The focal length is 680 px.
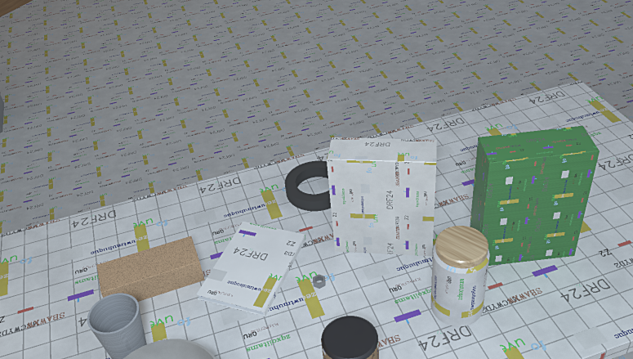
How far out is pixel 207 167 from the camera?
257.7 centimetres

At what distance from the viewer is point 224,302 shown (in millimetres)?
1067

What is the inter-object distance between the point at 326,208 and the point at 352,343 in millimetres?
389

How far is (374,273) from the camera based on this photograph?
1.096 metres

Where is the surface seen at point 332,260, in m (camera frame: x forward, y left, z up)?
(1.125, -0.027, -0.134)

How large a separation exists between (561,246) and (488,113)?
0.415 m

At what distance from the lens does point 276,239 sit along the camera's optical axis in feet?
3.796

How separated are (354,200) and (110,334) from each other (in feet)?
1.325

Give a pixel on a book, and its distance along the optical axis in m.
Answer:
[251,268], 1.110 m

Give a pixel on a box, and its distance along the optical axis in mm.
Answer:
[532, 192], 991 mm

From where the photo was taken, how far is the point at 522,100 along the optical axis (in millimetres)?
1431

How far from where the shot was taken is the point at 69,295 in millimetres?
1113

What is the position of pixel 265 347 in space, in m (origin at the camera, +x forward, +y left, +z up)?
(1.004, 0.075, -0.248)

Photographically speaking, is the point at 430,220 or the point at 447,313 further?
the point at 430,220

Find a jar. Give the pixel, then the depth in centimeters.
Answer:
(459, 275), 92.5 centimeters

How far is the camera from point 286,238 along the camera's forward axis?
3.795 feet

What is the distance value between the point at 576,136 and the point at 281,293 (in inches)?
20.01

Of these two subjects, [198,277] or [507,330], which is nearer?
[507,330]

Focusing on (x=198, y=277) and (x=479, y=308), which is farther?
(x=198, y=277)

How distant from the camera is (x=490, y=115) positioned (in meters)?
1.398
